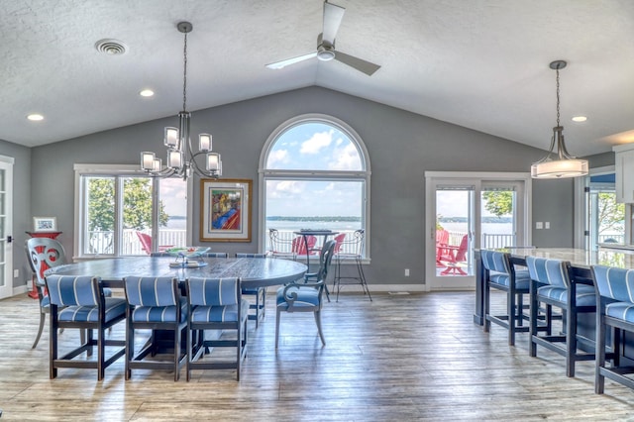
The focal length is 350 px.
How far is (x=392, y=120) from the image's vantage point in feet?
19.3

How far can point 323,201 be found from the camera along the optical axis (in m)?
5.95

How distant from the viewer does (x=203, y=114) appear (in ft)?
18.7

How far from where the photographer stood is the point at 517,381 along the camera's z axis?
264 centimetres

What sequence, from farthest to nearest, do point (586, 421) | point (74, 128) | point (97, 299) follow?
point (74, 128) > point (97, 299) > point (586, 421)

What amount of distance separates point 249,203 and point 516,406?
4.40m

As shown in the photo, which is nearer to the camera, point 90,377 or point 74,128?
point 90,377

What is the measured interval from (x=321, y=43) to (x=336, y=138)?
304 centimetres

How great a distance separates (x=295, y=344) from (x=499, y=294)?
150 inches

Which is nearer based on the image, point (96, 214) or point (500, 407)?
point (500, 407)

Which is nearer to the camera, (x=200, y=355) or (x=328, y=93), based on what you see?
(x=200, y=355)

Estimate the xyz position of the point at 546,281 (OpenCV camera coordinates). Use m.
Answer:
(1.93, 0.60, 2.93)

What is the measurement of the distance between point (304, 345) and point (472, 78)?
12.2 feet

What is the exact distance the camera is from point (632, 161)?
4.71 metres

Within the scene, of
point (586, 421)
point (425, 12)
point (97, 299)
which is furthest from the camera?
point (425, 12)

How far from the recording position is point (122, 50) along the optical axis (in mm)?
3523

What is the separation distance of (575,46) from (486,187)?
3037mm

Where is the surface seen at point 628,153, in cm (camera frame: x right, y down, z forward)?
(428, -80, 478)

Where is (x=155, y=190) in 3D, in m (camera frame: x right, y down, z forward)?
(-2.66, -0.33, 5.71)

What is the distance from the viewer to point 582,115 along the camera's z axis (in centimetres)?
450

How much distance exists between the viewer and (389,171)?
585 centimetres

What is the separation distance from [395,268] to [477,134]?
2705mm

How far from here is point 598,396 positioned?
2432mm
